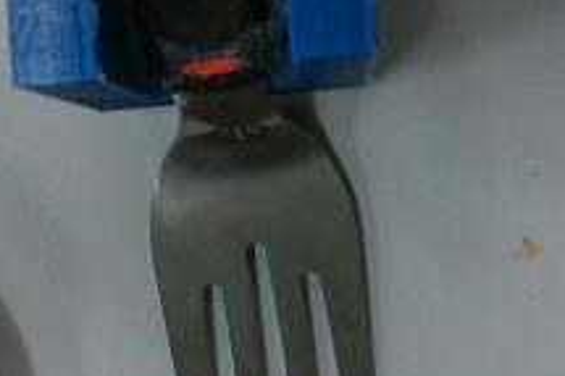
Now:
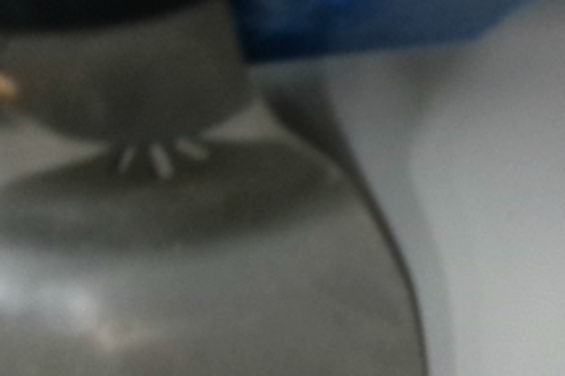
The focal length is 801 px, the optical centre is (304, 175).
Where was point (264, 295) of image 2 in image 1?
[287, 200]
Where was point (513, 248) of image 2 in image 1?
[408, 178]
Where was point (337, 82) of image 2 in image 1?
[319, 99]
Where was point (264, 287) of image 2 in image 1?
[287, 196]
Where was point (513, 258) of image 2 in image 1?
[408, 183]
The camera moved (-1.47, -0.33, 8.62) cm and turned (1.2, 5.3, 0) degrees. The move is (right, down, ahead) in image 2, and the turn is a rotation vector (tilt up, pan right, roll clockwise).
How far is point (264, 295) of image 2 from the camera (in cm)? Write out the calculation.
Match in image 1: (287, 200)
Lens distortion: small
Without the rotation = (287, 200) rotated by (-1.2, -5.3, 0) degrees = (212, 217)
Parallax in y = 217 - 295 = -78 px
Pixels from centre = 217 - 175 = 42 px
Depth = (focal length * move down - pixels from centre * move ahead) / parallax = (801 * (-0.33) - 42 * 8.62) / (-78) = (-264.33 - 362.04) / (-78) = -626.37 / (-78) = 8.0 cm
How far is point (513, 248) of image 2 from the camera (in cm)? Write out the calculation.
Match in image 1: (408, 178)
Lens distortion: small
Without the rotation = (408, 178) rotated by (-1.2, -5.3, 0) degrees = (333, 195)
Parallax in x = 333 - 513 = -180 px
Pixels from centre = 333 - 304 = 29 px
Depth = (focal length * move right - pixels from centre * move ahead) / parallax = (801 * (-1.47) - 29 * 8.62) / (-180) = (-1177.47 - 249.98) / (-180) = -1427.45 / (-180) = 7.9 cm
